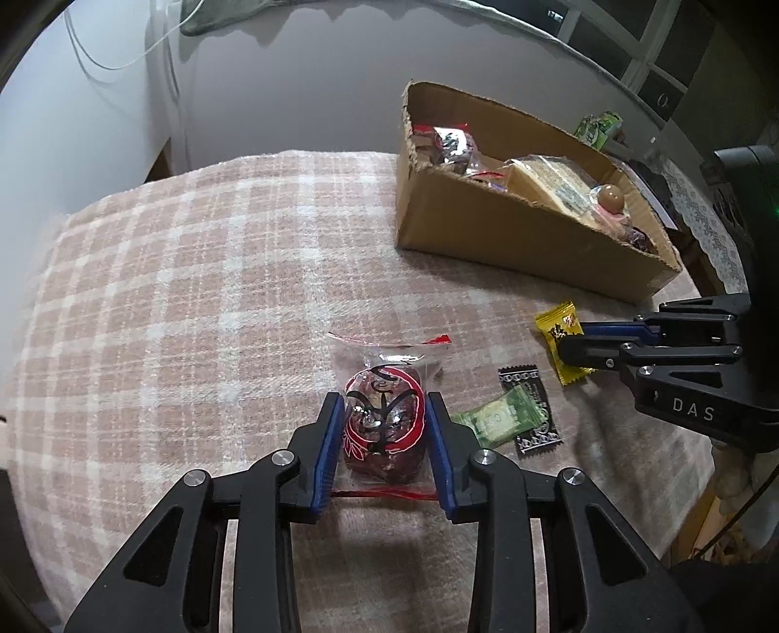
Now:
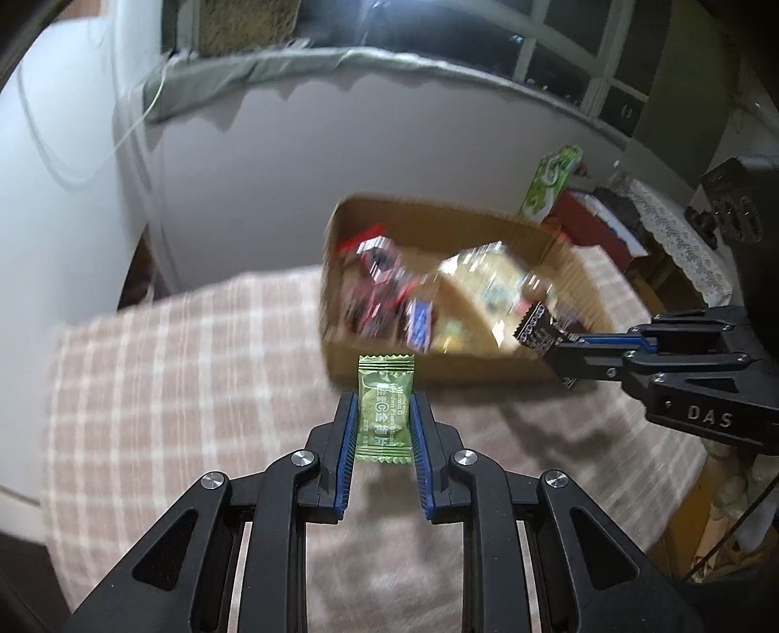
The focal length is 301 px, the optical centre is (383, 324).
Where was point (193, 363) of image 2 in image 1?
[221, 227]
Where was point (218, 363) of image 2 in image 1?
[255, 226]
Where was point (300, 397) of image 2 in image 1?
[359, 263]
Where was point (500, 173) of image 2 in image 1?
hidden
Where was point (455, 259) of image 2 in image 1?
[526, 159]
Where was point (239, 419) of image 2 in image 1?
[276, 287]
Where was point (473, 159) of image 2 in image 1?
[517, 105]
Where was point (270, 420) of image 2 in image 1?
[319, 287]
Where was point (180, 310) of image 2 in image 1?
[211, 176]
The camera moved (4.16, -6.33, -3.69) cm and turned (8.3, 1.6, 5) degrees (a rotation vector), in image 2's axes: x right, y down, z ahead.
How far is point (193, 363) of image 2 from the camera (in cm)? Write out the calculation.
Same point in image 1: (221, 227)
Lens distortion: too large to triangulate
Depth ≈ 21.3 cm
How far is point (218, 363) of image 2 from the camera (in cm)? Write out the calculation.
Same point in image 1: (255, 226)
Lens distortion: too large to triangulate
Depth ≈ 21.7 cm
